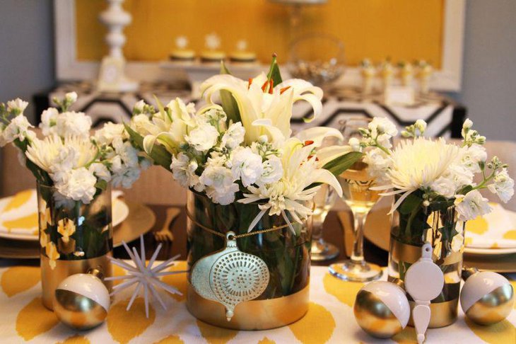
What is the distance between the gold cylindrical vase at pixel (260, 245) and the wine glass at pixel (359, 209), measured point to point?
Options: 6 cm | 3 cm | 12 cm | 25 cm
25 cm

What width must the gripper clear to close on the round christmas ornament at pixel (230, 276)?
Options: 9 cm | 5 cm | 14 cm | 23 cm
9 cm

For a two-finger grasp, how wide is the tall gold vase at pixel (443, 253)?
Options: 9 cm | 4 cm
9 cm

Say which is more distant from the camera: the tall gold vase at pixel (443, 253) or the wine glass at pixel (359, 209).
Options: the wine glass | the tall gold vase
the wine glass

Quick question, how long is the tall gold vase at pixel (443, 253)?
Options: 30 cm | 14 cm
14 cm

